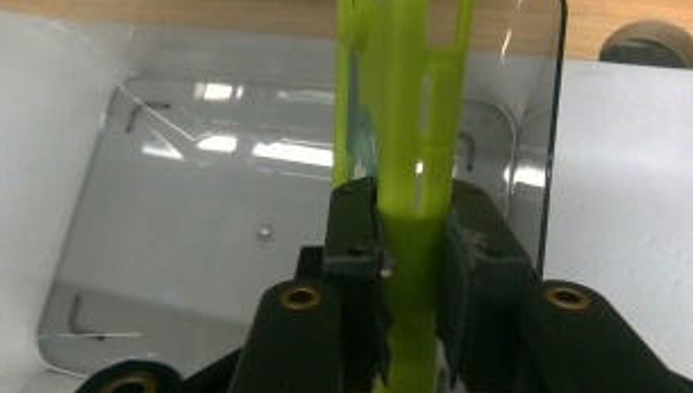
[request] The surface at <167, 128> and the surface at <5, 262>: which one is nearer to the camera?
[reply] the surface at <5, 262>
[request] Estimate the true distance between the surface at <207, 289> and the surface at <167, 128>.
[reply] 93 mm
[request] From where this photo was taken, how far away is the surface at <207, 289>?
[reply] 243 mm
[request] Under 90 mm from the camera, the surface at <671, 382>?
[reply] yes
